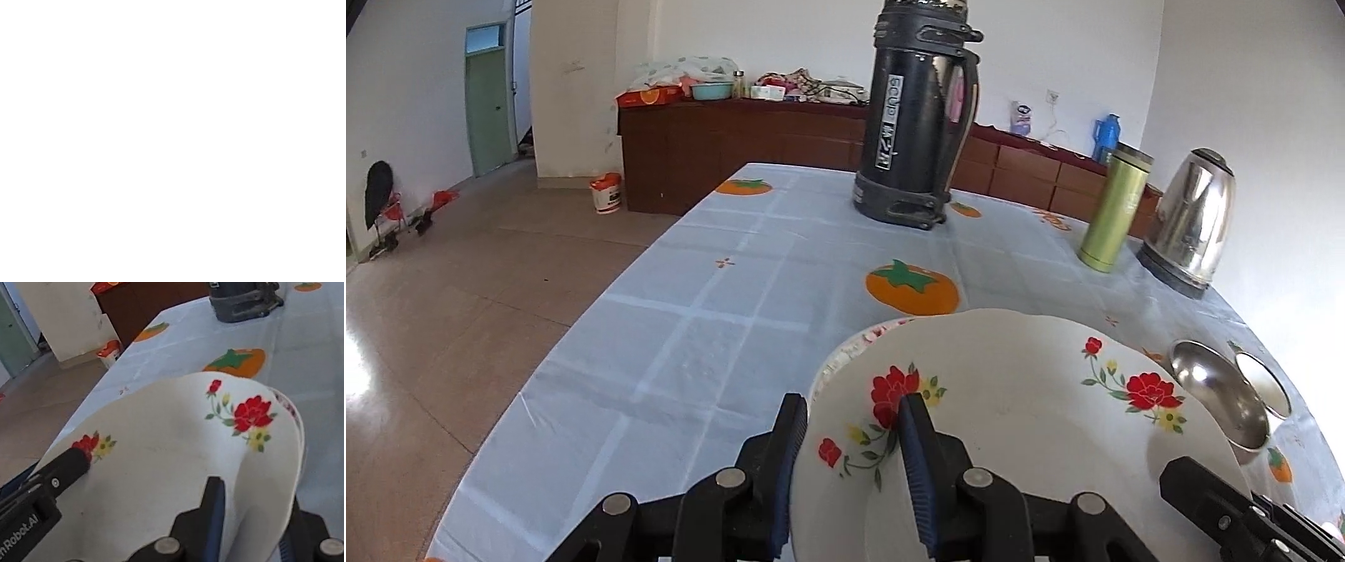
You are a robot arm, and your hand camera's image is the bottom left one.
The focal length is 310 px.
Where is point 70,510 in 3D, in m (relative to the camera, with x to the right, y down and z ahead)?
(-0.065, 0.054, 0.183)

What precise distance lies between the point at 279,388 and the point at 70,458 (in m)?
0.223

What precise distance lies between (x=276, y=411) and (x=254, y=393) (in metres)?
0.020

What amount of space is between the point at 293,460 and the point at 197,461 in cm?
6.8

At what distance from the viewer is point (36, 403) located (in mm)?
3585

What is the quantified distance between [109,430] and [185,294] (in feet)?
7.579

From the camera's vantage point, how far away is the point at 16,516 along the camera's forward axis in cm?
11.3

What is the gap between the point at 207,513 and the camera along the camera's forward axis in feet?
0.311

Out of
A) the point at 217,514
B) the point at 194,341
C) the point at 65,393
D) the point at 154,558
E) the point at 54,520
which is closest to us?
the point at 154,558

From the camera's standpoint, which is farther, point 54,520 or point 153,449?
point 153,449

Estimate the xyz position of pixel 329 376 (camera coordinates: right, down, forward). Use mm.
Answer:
(160, -46, 287)

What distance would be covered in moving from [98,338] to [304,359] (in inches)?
134.69

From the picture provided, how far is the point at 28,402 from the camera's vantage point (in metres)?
3.816

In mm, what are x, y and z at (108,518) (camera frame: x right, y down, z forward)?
(-39, 55, 173)

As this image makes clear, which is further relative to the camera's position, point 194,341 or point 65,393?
point 65,393

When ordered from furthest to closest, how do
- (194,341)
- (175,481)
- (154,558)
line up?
1. (194,341)
2. (175,481)
3. (154,558)

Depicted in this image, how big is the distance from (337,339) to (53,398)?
3.456m

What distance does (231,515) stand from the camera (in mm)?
126

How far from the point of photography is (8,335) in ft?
16.958

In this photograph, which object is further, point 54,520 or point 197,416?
point 197,416

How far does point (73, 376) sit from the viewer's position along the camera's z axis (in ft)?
11.962

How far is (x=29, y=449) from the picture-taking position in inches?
104.76

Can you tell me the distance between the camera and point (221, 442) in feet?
0.519
